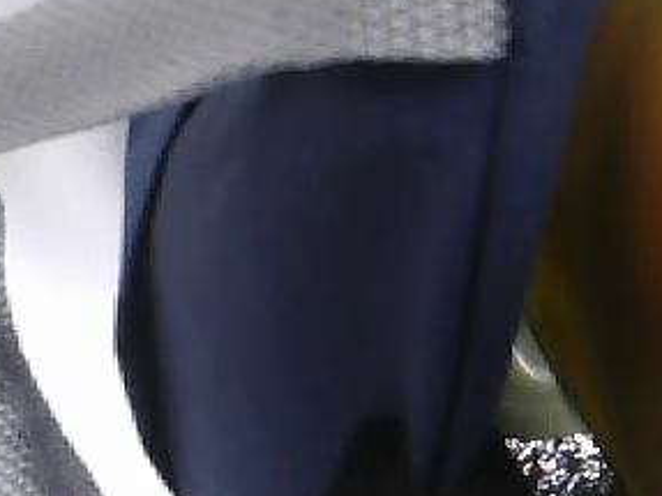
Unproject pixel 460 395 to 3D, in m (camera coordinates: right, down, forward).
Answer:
(0.013, 0.014, 0.109)

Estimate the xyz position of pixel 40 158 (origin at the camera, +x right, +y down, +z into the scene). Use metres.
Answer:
(-0.075, -0.023, 0.301)

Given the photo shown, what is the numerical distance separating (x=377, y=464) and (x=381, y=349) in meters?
0.019

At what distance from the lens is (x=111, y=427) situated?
12.32 inches

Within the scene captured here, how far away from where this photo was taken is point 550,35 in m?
0.104

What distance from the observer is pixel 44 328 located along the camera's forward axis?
1.009 ft

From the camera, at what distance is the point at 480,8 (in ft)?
0.343

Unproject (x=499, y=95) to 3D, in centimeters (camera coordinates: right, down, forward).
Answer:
(1.6, -1.4, 10.6)

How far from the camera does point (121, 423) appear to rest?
0.313 m

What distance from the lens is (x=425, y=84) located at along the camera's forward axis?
113 mm

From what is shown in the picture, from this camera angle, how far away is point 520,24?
0.343ft

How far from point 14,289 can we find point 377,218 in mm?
200

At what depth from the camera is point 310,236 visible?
0.135 m

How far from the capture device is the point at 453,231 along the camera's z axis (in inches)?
4.33

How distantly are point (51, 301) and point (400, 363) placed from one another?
0.675 ft
